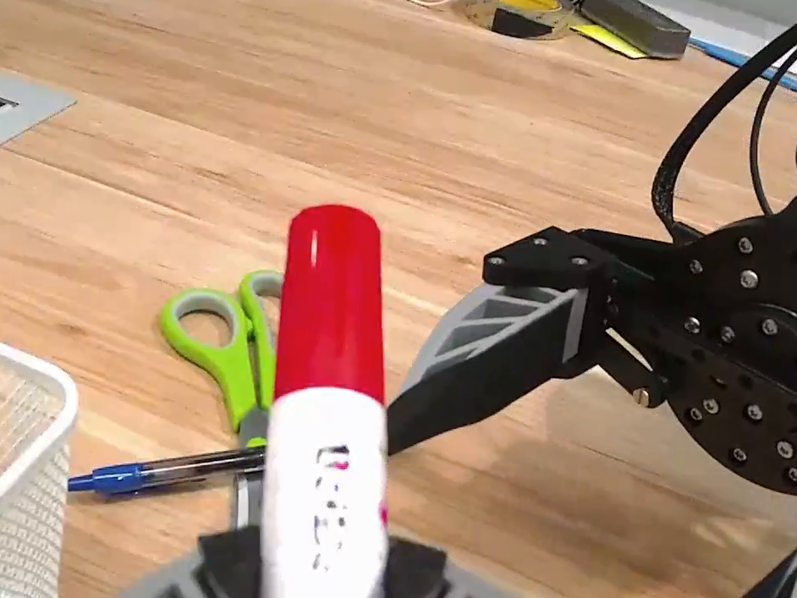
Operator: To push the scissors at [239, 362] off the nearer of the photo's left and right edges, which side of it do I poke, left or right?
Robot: Right
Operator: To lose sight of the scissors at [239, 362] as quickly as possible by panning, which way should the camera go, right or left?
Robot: Right
